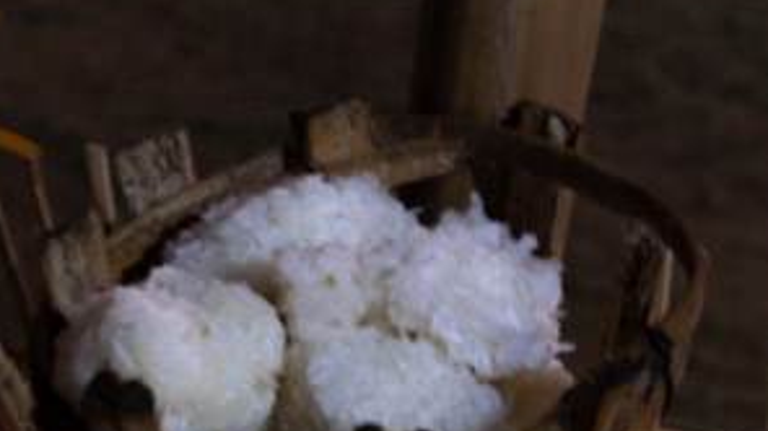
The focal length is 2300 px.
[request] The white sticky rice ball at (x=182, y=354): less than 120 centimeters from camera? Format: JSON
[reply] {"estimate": true}
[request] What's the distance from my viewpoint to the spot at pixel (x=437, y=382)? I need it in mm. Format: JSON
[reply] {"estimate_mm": 494}
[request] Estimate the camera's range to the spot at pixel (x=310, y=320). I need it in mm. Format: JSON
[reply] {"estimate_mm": 506}
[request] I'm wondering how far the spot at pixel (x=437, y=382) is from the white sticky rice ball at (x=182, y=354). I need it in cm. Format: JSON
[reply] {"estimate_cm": 5.5}
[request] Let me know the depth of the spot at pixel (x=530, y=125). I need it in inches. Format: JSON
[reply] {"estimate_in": 22.3}
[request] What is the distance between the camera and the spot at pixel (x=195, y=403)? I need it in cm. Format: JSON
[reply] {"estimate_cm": 49.8}
